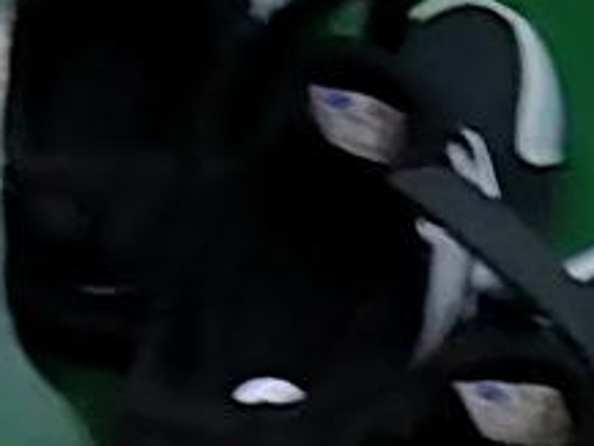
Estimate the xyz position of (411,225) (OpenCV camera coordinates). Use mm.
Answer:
(34, 1, 470)

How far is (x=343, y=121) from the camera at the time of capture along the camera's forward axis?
0.453 metres

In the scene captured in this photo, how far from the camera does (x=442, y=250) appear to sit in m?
0.473

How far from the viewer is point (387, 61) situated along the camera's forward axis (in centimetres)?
44.5

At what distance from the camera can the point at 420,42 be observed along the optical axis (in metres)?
0.552

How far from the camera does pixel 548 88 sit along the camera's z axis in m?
0.527

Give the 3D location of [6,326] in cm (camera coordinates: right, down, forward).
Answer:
(-9.3, 3.4, 53.5)

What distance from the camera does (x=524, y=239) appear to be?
41.5 centimetres

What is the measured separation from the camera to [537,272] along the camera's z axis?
16.31 inches

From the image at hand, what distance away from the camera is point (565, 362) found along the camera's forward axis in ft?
1.266

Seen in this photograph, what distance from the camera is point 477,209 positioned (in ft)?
1.351
